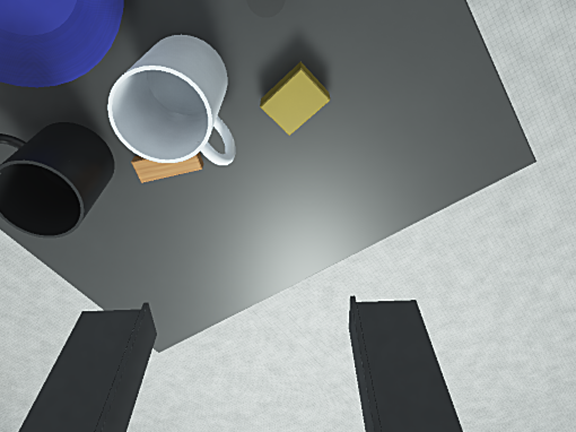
Does pixel x=0, y=247 appear closer to the camera than the block seen at x=295, y=98 in this picture? Answer in JSON. -> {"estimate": false}
Not the pixel distance, the real one: how far is the block seen at x=295, y=98 from the mug seen at x=171, y=104, in inches? Answer in JSON. -> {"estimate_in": 5.1}
What is the distance between the camera and the mug seen at x=171, y=104, in inches? Answer in JSON. -> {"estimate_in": 17.6}
Is it pixel x=71, y=176 or pixel x=226, y=244 that's closer to the camera? Answer in JSON. -> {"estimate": "pixel x=71, y=176"}
Which object lies further away from the lens, pixel x=496, y=16 or pixel x=12, y=257? Answer in JSON. -> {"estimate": "pixel x=12, y=257"}
Quick check: how far is pixel x=526, y=26 from pixel x=226, y=244, in inches? Answer in JSON. -> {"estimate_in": 42.7}
Now determine: pixel x=265, y=430 or pixel x=526, y=26, which is farther from the camera? Answer in JSON. -> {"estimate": "pixel x=265, y=430"}
